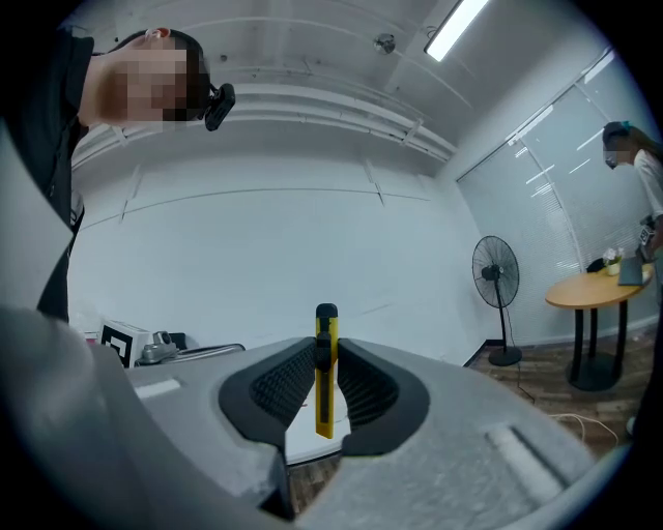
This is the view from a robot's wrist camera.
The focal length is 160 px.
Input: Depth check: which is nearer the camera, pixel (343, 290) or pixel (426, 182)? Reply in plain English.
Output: Comparing how far pixel (343, 290) and pixel (426, 182) are from the camera, the nearer is pixel (343, 290).
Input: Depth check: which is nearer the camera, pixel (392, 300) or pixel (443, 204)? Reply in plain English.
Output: Comparing how far pixel (392, 300) and pixel (443, 204) are from the camera, the nearer is pixel (392, 300).
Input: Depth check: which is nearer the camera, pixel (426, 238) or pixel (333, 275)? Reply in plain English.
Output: Comparing how far pixel (426, 238) and pixel (333, 275) are from the camera, the nearer is pixel (333, 275).
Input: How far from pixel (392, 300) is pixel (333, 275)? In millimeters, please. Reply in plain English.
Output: A straight line from pixel (333, 275) to pixel (392, 300) would be 520 millimetres long.
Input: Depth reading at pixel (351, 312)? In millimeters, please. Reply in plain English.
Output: The photo places pixel (351, 312) at a depth of 1056 millimetres.
